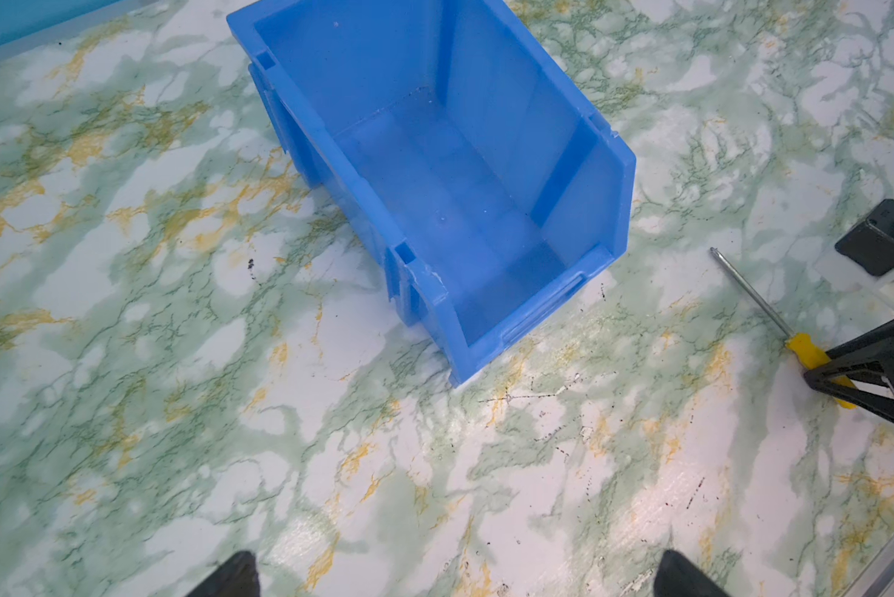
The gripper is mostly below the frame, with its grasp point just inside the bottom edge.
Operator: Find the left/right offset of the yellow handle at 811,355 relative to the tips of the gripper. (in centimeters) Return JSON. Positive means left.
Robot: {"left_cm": -30.6}
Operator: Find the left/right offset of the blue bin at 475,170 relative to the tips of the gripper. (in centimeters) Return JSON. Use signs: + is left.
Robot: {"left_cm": -2.7}
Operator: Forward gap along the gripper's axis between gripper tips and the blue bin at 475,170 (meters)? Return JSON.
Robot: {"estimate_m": 0.318}
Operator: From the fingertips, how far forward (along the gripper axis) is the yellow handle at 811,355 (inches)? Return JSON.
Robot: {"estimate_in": 9.2}
